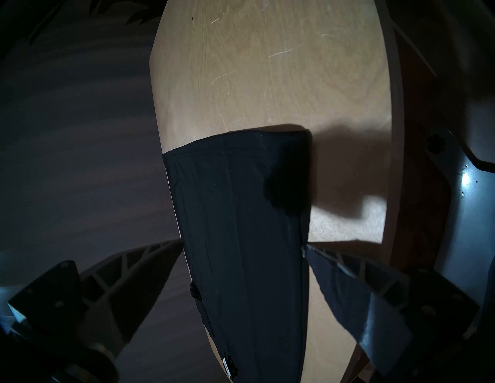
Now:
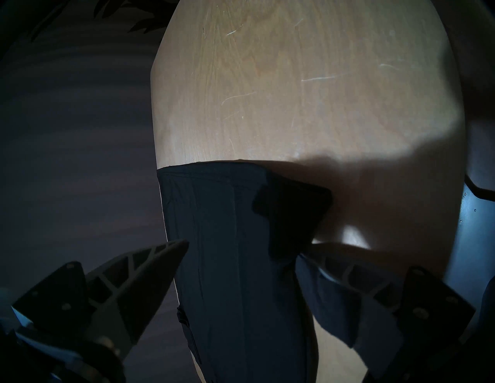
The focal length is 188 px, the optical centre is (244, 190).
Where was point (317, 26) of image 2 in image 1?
[277, 10]
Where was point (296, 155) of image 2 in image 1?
[270, 119]
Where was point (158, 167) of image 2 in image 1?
[163, 152]
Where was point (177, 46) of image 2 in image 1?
[172, 35]
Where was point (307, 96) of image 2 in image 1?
[273, 68]
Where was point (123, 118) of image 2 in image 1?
[126, 109]
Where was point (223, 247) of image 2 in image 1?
[222, 213]
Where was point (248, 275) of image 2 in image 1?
[243, 232]
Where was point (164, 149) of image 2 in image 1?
[167, 134]
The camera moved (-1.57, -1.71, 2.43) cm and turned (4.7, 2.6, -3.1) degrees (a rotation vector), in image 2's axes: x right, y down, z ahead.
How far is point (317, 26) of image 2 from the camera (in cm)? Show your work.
Match in image 1: (277, 10)
Lens distortion: too large to triangulate
Depth ≈ 7.9 cm
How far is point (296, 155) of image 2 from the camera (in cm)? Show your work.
Match in image 1: (270, 119)
Lens distortion: small
With the camera's turn undone = (270, 119) rotated by (-4.7, -2.6, 3.1) degrees = (264, 138)
Parallax in x = 264 - 296 = -32 px
Pixels from centre = 264 - 244 = 20 px
Depth = (focal length · move right - pixels from centre · move ahead) / parallax = (188 · (-1.57) - 20 · 2.43) / (-32) = (-295.16 - 48.6) / (-32) = -343.76 / (-32) = 10.7 cm
